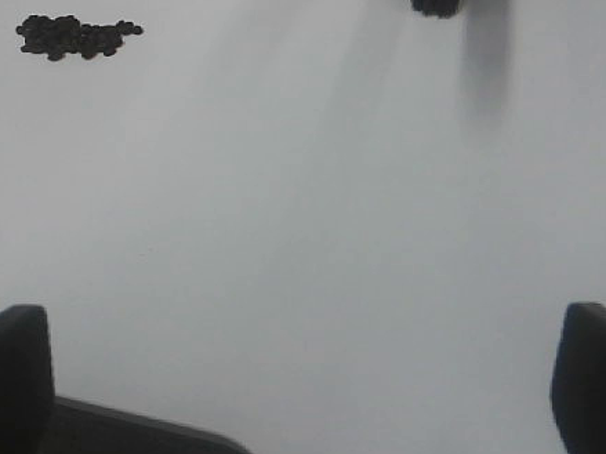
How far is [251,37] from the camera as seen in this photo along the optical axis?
1.675ft

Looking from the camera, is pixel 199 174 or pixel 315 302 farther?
pixel 199 174

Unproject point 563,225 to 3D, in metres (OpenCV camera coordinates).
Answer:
(0.147, -0.001, 0.391)

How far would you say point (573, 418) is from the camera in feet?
0.383

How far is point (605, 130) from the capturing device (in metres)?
0.427

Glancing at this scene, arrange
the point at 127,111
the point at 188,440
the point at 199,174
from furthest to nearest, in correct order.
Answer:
the point at 127,111
the point at 199,174
the point at 188,440

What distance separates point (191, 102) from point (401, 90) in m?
0.146

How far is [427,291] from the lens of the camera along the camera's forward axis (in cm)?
37.7

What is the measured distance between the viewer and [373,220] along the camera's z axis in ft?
1.332

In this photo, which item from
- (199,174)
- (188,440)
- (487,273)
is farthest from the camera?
(199,174)

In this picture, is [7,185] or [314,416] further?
[7,185]

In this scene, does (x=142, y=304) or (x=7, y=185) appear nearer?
(x=142, y=304)

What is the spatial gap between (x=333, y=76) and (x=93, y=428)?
0.890 feet

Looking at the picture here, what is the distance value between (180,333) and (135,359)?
1.02 inches

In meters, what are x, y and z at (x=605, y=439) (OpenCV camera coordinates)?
(0.045, 0.032, 0.107)

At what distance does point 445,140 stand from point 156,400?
0.231 metres

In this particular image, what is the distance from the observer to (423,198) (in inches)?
16.22

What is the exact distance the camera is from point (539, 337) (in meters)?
0.357

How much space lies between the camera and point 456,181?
41.6 centimetres

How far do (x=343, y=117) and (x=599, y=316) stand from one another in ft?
1.163

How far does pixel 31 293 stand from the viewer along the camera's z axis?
0.403 meters

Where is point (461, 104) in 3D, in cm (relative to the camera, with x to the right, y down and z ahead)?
(10.5, -8.1, 45.2)

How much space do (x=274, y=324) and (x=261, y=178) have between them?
10.1 cm
